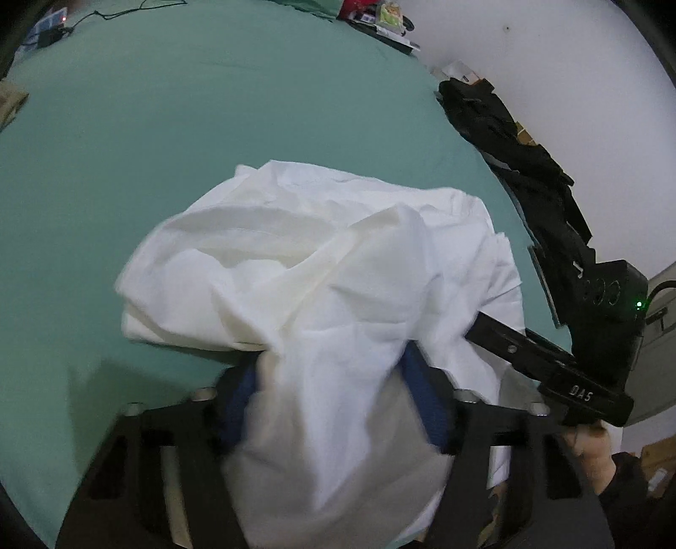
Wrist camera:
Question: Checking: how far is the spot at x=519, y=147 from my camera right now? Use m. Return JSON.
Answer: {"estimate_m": 0.436}

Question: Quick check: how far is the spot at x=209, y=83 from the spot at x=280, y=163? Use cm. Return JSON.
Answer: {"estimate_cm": 13.8}

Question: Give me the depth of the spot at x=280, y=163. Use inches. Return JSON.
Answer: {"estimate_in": 6.3}

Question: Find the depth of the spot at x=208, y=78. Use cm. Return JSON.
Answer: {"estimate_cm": 17.9}

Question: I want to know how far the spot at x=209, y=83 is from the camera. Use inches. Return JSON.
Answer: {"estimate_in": 6.9}

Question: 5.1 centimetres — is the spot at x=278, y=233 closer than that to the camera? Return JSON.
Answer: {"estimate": false}

